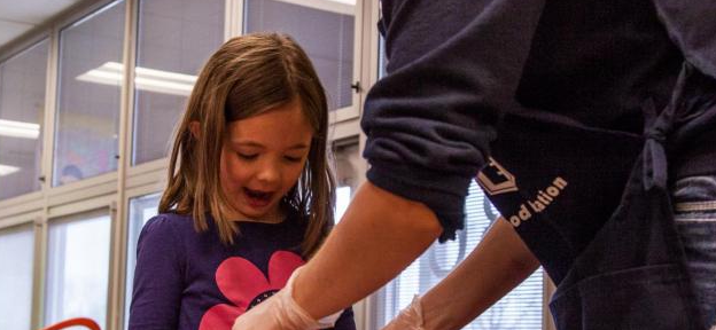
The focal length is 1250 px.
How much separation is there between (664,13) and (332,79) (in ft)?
11.0

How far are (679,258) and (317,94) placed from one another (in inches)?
32.3

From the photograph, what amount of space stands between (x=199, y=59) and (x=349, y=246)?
4.38 meters

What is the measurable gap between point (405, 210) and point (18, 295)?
613 cm

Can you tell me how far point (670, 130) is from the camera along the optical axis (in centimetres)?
91

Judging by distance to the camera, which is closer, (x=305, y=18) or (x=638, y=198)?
(x=638, y=198)

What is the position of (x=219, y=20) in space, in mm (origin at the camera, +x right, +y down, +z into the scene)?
(-567, -595, 5098)

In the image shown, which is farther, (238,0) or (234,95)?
(238,0)

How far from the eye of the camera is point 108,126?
593 centimetres

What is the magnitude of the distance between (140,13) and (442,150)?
501 centimetres

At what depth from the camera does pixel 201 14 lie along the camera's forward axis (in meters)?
5.24

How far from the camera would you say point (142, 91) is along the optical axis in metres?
5.63

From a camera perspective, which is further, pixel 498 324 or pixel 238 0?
pixel 238 0

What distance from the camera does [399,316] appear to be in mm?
1336

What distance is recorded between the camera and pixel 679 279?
2.91 ft

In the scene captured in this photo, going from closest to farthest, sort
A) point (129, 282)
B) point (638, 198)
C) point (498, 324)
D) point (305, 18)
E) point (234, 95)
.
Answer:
point (638, 198)
point (234, 95)
point (498, 324)
point (305, 18)
point (129, 282)

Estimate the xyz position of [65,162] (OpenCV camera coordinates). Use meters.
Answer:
(-1.50, -0.01, 6.34)

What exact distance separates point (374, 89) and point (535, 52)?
14cm

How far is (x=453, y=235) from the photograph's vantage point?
0.96 meters

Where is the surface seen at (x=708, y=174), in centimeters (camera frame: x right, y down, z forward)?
(25, 1, 91)

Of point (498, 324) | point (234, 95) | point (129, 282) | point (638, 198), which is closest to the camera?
point (638, 198)

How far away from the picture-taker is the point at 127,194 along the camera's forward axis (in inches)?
218

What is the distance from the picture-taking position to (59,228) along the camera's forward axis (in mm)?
6331
